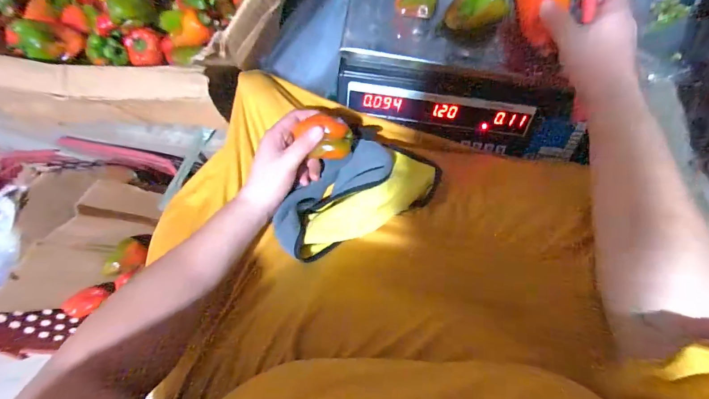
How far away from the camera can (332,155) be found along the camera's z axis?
0.37 meters

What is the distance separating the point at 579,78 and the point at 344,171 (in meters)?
0.26

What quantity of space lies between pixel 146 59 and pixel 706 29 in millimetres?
790

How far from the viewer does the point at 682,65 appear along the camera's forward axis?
48.3 cm

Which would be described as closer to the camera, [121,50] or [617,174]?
[617,174]

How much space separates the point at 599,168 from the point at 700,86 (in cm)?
33.8

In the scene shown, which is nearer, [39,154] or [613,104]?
[613,104]

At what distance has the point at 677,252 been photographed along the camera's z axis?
25.4 cm

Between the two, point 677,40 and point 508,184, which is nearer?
point 508,184

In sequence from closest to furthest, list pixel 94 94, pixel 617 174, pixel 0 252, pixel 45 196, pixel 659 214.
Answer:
pixel 659 214
pixel 617 174
pixel 94 94
pixel 45 196
pixel 0 252

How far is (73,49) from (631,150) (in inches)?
24.13

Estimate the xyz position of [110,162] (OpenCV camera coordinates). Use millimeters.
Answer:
(-481, -73, 646)

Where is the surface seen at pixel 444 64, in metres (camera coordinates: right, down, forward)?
(0.112, -0.168, 0.408)

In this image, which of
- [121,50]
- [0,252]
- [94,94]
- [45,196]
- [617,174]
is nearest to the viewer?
[617,174]

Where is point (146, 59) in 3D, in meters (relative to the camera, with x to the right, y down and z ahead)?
(-0.265, -0.179, 0.418)

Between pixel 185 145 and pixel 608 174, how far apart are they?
552 mm

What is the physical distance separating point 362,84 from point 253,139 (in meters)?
0.16

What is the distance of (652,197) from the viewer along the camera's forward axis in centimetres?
27.2

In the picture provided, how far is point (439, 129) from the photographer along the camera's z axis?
0.44m

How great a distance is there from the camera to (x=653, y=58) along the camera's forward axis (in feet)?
1.66

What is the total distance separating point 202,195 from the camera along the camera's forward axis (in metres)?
0.46

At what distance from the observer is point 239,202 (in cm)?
36.0

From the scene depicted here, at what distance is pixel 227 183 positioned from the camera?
1.367 ft
